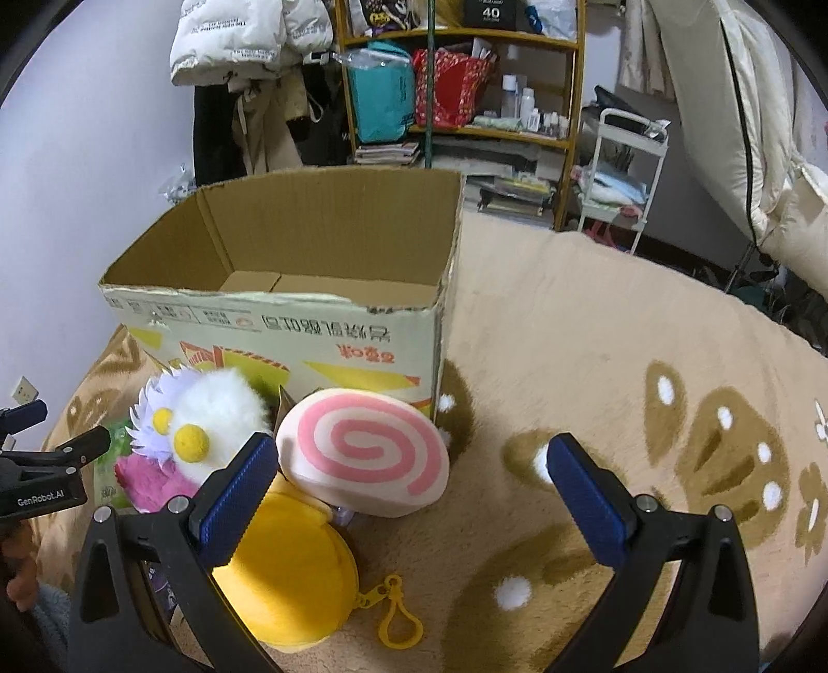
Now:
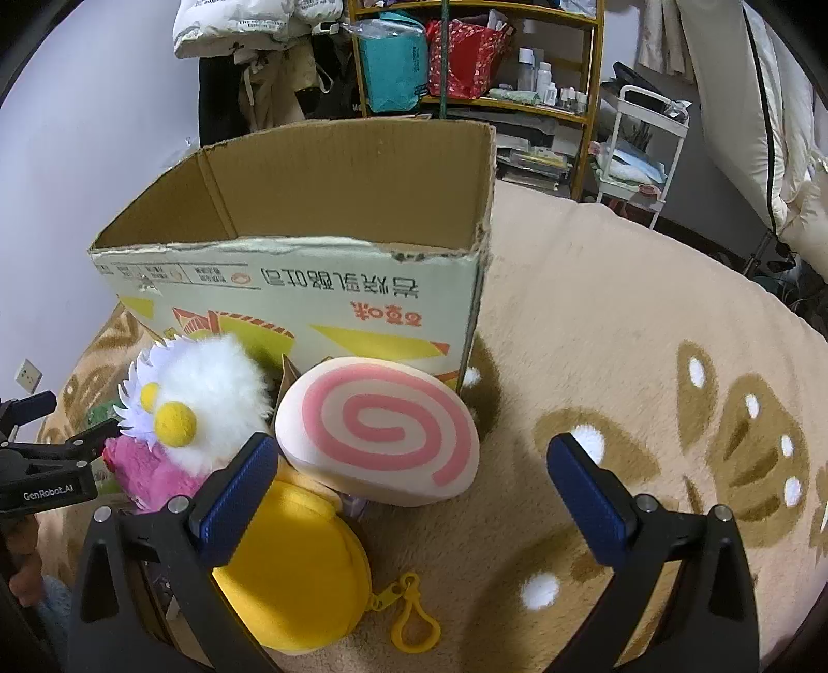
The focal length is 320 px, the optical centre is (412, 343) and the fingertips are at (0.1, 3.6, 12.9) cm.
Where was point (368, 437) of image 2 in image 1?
[353, 455]
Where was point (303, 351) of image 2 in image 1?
[297, 383]
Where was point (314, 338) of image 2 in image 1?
[306, 372]
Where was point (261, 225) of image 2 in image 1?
[255, 263]
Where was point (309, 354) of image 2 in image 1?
[302, 386]
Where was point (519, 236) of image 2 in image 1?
[495, 268]
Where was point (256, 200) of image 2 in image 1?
[252, 238]
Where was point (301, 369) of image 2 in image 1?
[295, 398]
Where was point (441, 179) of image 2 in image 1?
[418, 224]
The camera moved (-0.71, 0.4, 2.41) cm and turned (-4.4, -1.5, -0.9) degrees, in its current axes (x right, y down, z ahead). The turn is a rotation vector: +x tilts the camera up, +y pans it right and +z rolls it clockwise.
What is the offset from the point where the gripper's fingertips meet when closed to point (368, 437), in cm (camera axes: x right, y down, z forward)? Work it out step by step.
In image 1: (353, 455)
Lens distortion: too large to triangulate
Estimated depth ≈ 11.3 cm
Right of the camera = (x - centre x) * depth / focal length = (368 - 412) * 11.3 / 320 = -1.6 cm
Down from the camera = (y - centre y) * depth / focal length = (437 - 343) * 11.3 / 320 = 3.3 cm
Offset = (right, down, depth) - fingertips = (-1.6, 3.3, 11.3) - (0.1, 3.6, 12.9) = (-1.7, -0.3, -1.6) cm
Is that point where the fingertips would close? yes
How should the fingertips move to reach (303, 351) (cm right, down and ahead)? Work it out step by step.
In image 1: (297, 383)
Lens distortion: small
Corrected for the turn = (297, 383) rotated by (4.4, 1.5, 0.9) degrees = (307, 356)
Disparity in y = 356 - 351 = 5 px, too small to triangulate
Estimated depth ≈ 15.1 cm
Right of the camera ≈ -5.4 cm
Down from the camera ≈ 0.4 cm
Offset = (right, down, depth) - fingertips = (-5.4, 0.4, 15.1) - (0.1, 3.6, 12.9) = (-5.5, -3.2, 2.2) cm
Is that point where the fingertips would close? no
